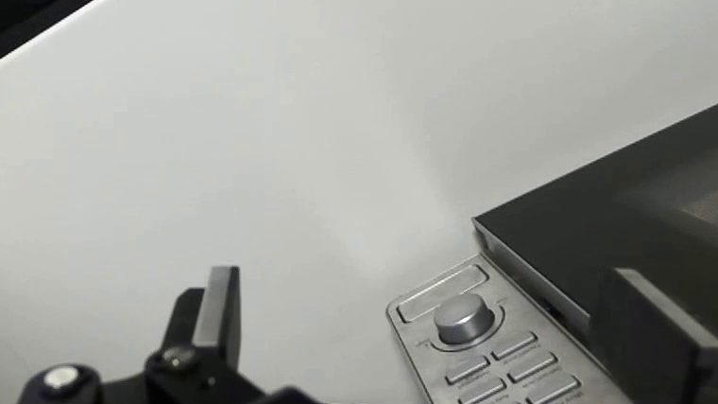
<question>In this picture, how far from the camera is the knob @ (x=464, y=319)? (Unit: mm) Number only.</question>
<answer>359</answer>
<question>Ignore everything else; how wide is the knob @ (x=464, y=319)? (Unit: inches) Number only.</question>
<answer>1.2</answer>
